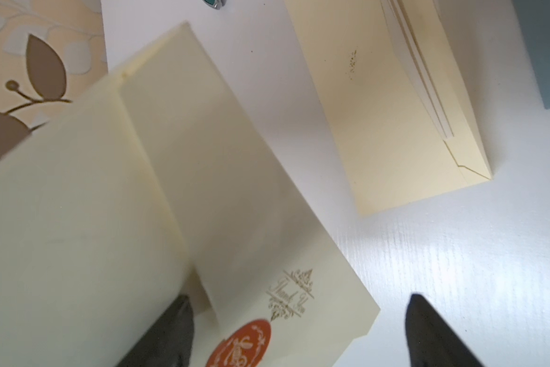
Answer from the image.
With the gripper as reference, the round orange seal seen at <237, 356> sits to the left.
